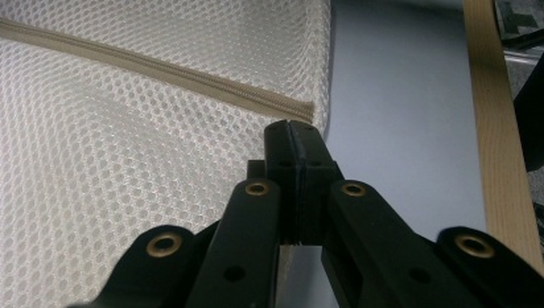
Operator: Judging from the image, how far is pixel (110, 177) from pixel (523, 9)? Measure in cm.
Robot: About 142.1 cm.
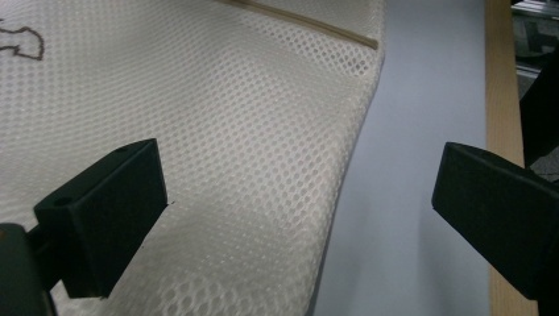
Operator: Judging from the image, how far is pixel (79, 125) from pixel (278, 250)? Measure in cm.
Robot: About 11.0 cm.
